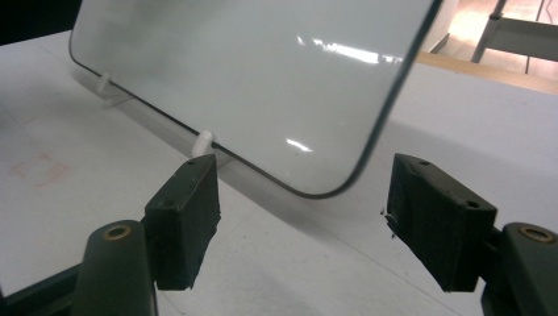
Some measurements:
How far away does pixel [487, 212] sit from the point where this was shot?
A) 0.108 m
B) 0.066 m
B
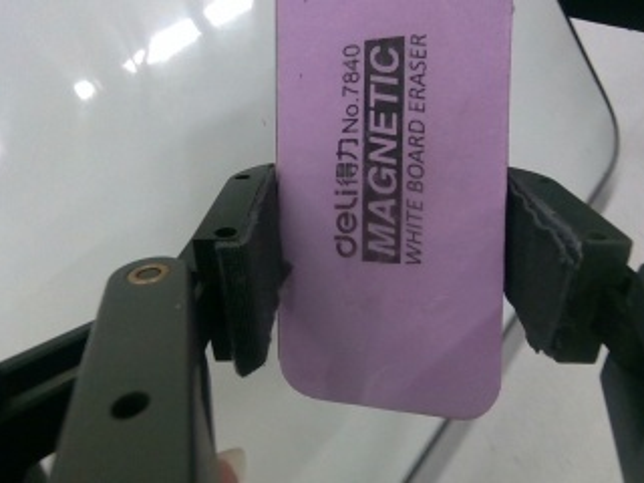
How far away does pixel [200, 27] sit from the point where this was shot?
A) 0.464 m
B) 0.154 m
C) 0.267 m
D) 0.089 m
B
